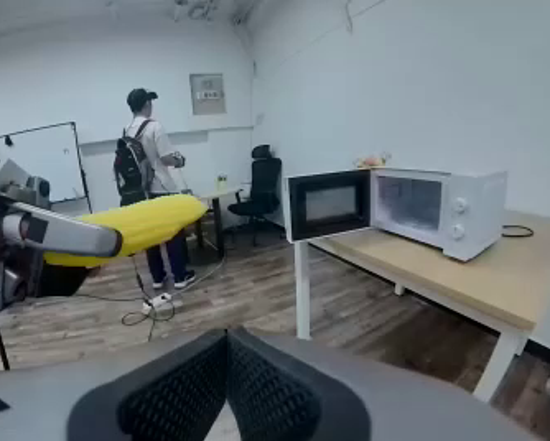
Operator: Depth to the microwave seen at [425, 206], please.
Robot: 82.5 centimeters.
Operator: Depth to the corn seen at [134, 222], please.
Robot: 19.0 centimeters.
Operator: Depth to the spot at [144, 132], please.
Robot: 159.8 centimeters.
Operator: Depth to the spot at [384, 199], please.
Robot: 97.2 centimeters.
